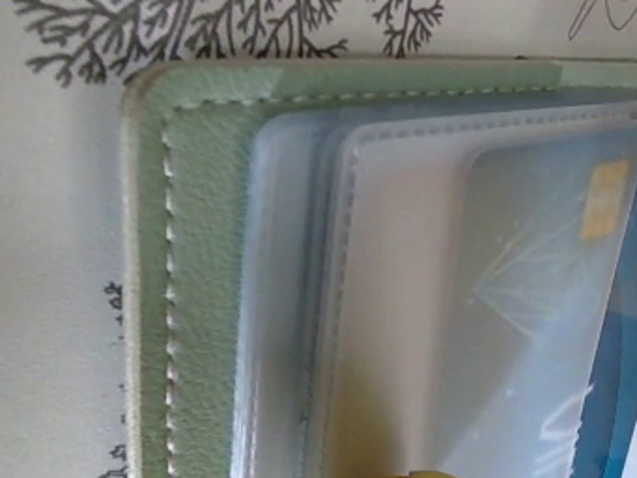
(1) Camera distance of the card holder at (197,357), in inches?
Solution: around 3.1in
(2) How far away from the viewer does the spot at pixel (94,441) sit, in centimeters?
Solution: around 8.1cm
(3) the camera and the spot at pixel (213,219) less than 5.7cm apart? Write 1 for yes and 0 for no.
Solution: 0
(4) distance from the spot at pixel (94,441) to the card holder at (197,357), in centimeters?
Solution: around 1.5cm
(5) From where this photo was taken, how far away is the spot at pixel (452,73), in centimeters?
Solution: around 8.6cm
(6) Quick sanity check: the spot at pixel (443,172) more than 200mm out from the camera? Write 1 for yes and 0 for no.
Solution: 0
